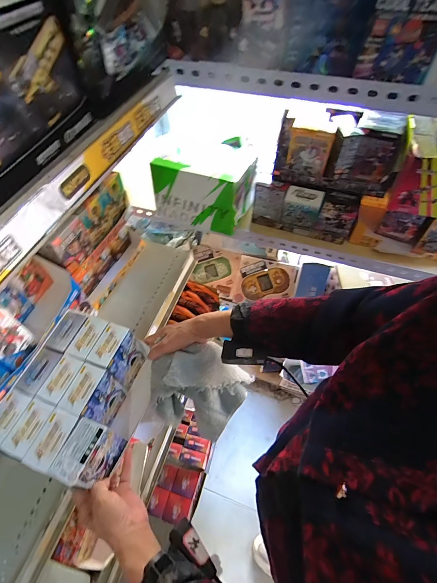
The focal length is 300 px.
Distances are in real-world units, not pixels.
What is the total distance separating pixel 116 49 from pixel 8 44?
121mm

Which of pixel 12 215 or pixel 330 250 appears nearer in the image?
pixel 12 215

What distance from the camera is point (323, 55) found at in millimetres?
396

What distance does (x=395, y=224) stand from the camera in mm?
644

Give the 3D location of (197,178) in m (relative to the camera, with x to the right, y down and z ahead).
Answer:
(-0.041, -0.216, 0.567)

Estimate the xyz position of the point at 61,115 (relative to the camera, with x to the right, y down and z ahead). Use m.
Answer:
(-0.163, -0.183, 0.309)

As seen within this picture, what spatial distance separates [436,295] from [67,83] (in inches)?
15.68

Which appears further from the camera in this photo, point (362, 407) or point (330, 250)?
point (330, 250)

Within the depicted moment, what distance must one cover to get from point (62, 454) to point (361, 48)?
63.4 centimetres

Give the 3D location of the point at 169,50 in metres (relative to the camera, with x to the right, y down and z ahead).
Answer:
(-0.074, -0.363, 0.448)

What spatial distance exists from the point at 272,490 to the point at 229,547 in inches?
38.29

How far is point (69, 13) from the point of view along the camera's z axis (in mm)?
284

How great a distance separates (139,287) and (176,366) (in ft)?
0.894

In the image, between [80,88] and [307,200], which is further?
[307,200]

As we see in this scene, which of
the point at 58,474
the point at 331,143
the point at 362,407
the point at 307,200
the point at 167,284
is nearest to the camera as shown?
the point at 362,407

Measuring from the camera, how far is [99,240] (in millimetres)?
584

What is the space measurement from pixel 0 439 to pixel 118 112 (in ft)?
1.461

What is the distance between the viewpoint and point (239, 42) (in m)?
0.399

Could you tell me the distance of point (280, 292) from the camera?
88.9 centimetres

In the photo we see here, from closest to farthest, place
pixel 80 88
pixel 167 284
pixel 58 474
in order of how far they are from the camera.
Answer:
pixel 80 88 → pixel 58 474 → pixel 167 284

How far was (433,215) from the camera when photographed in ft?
1.806

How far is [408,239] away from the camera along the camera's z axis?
0.657 m

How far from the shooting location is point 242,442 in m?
1.207
